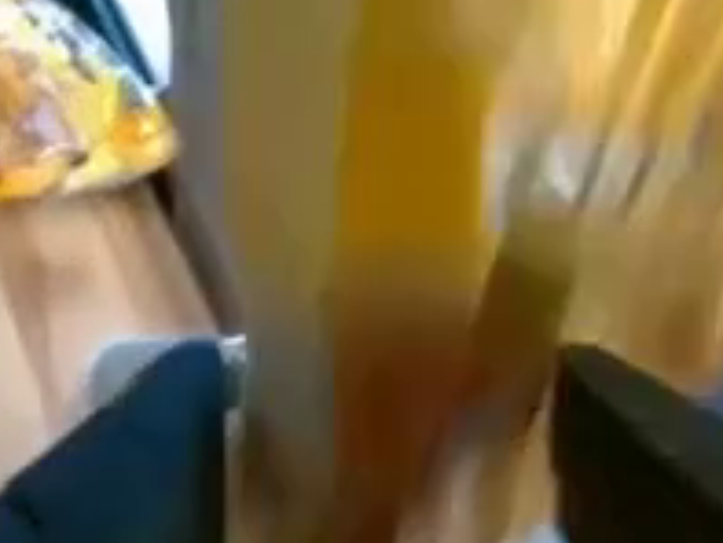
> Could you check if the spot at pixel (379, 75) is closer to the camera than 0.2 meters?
yes
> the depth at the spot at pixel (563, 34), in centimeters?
10.0 centimeters
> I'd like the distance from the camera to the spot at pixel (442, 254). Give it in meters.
0.100 meters
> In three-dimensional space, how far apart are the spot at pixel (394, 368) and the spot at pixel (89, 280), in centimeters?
41.2 centimeters
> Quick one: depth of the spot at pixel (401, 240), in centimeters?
9.9 centimeters
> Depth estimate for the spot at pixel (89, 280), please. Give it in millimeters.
499 millimeters
